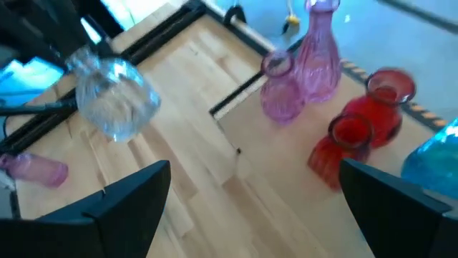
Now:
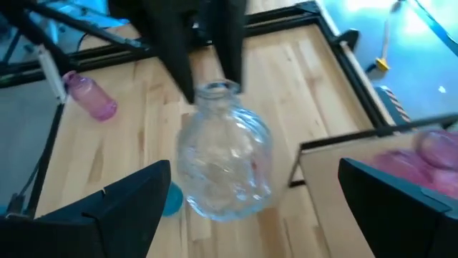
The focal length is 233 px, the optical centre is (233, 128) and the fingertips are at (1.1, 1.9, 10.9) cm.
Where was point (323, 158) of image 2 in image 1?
[238, 112]
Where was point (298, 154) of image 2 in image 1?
[215, 121]
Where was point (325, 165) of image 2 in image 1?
[242, 119]
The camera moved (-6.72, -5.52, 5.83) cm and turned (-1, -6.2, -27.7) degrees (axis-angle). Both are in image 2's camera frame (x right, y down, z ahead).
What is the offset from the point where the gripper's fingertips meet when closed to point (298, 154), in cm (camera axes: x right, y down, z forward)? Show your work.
In image 1: (215, 121)
Lens distortion: small
Corrected for the turn = (215, 121) rotated by (1, 6.2, 27.7) degrees = (246, 116)
Disparity in x = 246 - 298 = -52 px
Pixels from centre = 246 - 233 = 13 px
Depth = (focal length * move right - pixels from centre * move ahead) / disparity = (233 * (-6.72) - 13 * 5.83) / (-52) = (-1565.76 - 75.79) / (-52) = -1641.55 / (-52) = 31.6 cm
Right of the camera = (x - centre x) * depth / focal length = (298 - 233) * 31.6 / 233 = 8.8 cm
Down from the camera = (y - centre y) * depth / focal length = (154 - 128) * 31.6 / 233 = 3.5 cm
Offset = (right, down, depth) - fingertips = (8.8, 3.5, 31.6) - (1.1, 1.9, 10.9) = (7.7, 1.6, 20.7) cm
Would the fingertips close on that exact spot? no
